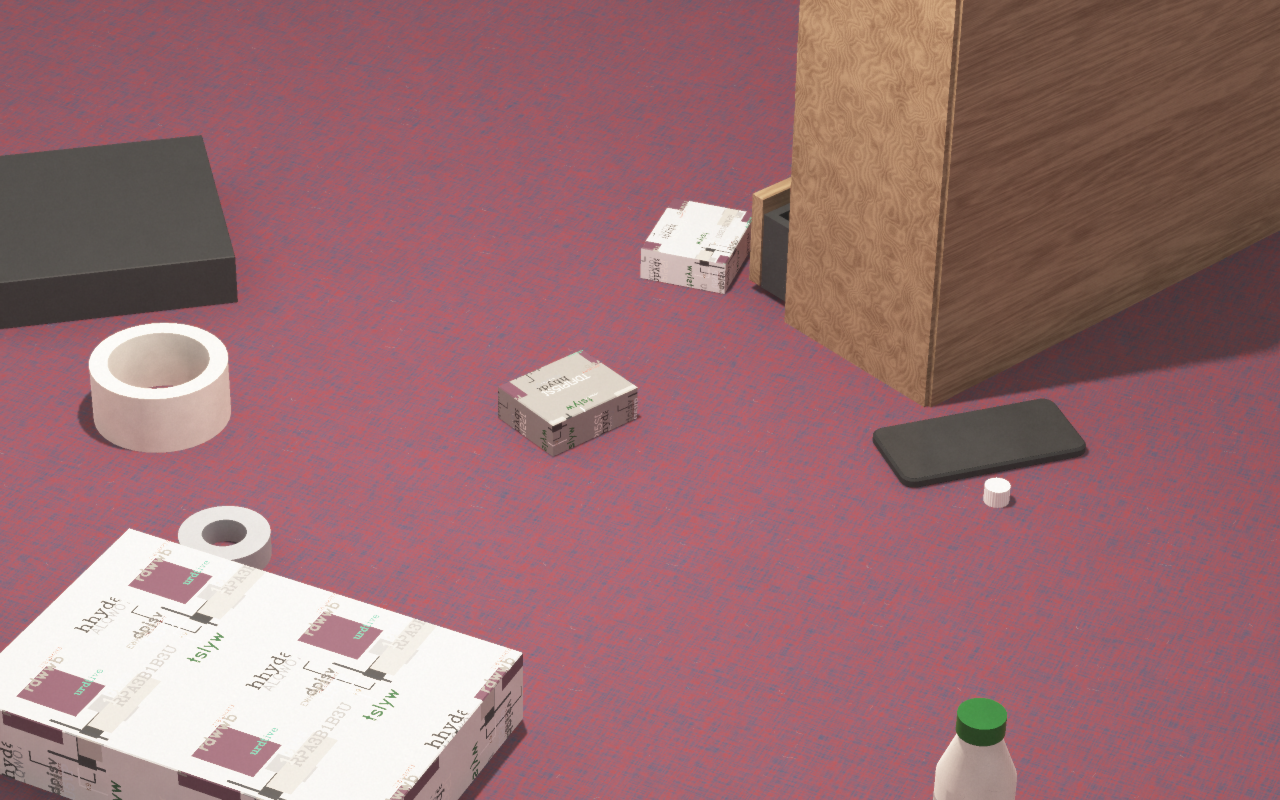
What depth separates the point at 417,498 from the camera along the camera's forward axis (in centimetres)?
244.6

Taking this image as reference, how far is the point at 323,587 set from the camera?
2356 millimetres

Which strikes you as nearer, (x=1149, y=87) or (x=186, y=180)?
(x=1149, y=87)

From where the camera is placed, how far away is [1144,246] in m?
2.65

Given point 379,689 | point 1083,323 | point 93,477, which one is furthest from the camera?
point 1083,323

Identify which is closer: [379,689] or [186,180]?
[379,689]

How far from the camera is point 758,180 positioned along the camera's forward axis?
9.296ft

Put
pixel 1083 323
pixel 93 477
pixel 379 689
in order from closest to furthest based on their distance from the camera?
1. pixel 379 689
2. pixel 93 477
3. pixel 1083 323

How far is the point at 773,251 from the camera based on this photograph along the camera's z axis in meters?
2.65

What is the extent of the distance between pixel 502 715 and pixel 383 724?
9.5 cm

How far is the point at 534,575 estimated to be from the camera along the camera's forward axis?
237.2 centimetres

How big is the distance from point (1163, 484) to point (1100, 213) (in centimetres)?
23.9

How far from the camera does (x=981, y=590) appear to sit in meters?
2.37

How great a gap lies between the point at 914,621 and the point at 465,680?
342 millimetres

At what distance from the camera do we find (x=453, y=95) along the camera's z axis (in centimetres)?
294.6

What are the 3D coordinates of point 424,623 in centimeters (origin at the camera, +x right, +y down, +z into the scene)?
(-14.3, 14.8, 223.1)

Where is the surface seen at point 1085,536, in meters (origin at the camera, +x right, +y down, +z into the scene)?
(0.321, 0.098, 2.422)

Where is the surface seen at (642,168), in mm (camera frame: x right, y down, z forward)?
(2, -196, 2847)

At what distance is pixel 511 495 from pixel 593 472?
0.07 m

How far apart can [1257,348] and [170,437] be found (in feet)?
2.78

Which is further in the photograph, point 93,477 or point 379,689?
point 93,477

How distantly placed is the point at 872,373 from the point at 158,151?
2.072 feet

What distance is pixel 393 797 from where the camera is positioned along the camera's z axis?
2.09 m
